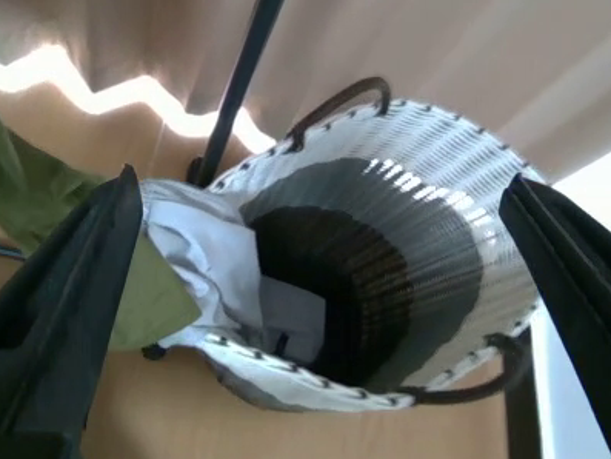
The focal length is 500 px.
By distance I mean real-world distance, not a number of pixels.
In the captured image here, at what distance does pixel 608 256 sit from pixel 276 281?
836mm

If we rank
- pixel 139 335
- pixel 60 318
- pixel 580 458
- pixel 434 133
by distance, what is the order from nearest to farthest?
1. pixel 60 318
2. pixel 139 335
3. pixel 434 133
4. pixel 580 458

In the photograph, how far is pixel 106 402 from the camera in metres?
0.786

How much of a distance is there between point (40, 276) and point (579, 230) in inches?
4.80

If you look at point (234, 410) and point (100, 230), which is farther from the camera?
point (234, 410)

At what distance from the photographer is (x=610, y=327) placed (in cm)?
10.1

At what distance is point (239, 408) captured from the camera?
85.4 centimetres

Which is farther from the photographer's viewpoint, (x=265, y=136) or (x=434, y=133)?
(x=265, y=136)

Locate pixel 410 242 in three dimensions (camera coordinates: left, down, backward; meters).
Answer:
(-0.183, 0.023, -0.878)

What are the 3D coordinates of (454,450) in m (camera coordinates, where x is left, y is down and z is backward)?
(-0.286, 0.423, -0.974)

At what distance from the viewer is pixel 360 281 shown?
3.229ft

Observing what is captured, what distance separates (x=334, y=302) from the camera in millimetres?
976

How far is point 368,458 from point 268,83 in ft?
2.285

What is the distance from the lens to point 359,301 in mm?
986

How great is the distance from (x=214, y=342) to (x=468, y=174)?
439mm

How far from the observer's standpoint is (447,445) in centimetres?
97.1

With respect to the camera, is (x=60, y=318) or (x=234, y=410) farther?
(x=234, y=410)

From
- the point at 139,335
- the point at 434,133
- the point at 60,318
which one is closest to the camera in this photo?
the point at 60,318

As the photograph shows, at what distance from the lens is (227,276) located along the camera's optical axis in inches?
18.18

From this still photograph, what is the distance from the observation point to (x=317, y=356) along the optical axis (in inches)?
36.16

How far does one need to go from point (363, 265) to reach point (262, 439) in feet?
1.185

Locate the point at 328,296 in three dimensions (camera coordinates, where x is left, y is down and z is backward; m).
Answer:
(-0.045, 0.130, -0.976)

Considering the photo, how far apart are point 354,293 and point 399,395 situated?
0.517m
